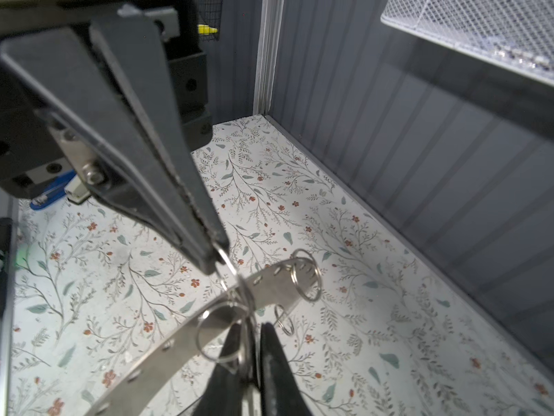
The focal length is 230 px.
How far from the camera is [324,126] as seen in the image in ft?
2.252

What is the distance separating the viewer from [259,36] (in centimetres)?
71.2

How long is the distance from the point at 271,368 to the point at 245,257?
0.409 metres

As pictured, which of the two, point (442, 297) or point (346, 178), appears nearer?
point (442, 297)

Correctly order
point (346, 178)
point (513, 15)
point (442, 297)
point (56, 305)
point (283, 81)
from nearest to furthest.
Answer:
point (513, 15), point (56, 305), point (442, 297), point (346, 178), point (283, 81)

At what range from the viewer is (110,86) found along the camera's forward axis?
2.58 inches

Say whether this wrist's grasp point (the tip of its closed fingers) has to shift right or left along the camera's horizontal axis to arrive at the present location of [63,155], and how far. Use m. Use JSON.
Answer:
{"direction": "left", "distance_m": 0.082}

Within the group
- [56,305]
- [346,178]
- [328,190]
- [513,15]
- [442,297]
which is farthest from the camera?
[346,178]

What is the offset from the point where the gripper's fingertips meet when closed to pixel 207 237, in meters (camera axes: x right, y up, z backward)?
(-0.009, 0.040, 0.028)

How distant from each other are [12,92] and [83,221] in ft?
1.687

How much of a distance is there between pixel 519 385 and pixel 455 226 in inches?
9.60

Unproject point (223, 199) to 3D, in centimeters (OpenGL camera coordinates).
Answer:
(-13.4, 2.1, -56.0)

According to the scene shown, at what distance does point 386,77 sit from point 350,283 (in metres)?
0.403

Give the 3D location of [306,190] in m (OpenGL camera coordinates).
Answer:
(0.074, 0.044, -0.624)

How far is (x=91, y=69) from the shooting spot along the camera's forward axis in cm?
6.4

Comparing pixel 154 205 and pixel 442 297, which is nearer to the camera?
pixel 154 205

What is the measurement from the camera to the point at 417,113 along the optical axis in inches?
19.09

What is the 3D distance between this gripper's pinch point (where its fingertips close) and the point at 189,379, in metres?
0.322

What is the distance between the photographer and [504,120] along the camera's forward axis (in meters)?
0.394

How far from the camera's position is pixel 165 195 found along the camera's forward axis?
0.209ft

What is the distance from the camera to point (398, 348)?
41.6 cm

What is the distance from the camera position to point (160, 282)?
0.410 meters

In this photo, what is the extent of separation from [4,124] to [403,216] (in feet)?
2.121

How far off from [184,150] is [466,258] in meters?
0.602

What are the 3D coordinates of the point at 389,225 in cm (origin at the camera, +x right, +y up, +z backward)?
(28.0, -4.0, -62.3)

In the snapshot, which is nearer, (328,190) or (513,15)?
(513,15)

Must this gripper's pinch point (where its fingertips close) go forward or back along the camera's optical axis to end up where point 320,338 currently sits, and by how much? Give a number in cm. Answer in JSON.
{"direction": "forward", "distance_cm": 30.7}
